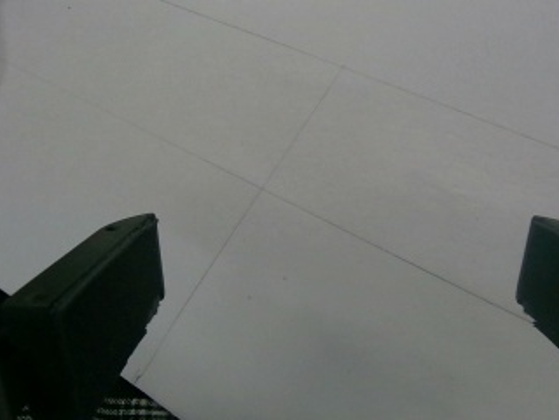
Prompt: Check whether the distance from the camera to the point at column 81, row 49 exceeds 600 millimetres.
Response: nope

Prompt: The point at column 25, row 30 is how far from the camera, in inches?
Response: Estimated at 10.8 inches.

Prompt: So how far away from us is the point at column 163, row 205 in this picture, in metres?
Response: Estimated at 0.206 metres.

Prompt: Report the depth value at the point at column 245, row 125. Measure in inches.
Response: That's 8.7 inches.

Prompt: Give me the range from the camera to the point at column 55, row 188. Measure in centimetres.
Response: 21.9 centimetres or so.

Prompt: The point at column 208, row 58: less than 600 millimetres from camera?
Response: yep

